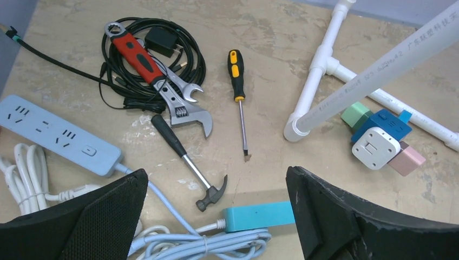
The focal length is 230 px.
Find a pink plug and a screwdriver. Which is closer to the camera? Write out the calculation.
Pink plug: at (408, 160), depth ≈ 37.0 cm
Screwdriver: at (235, 56), depth ≈ 42.5 cm
Comparison: 37.0 < 42.5
Closer to the camera: pink plug
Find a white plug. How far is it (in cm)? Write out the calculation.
Position in the image: (376, 147)
Edge pixels: (363, 162), (389, 134)
Size in pixels = √((389 - 363)² + (162 - 134)²) = 38 px
True size ≈ 6.5 cm
Depth = focal length · true size / size in pixels = 230 · 6.5 / 38 = 39.3 cm
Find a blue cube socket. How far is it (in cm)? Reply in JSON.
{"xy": [383, 120], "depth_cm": 39.4}
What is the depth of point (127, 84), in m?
0.377
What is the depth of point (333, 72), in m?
0.479
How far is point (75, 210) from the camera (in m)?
0.079
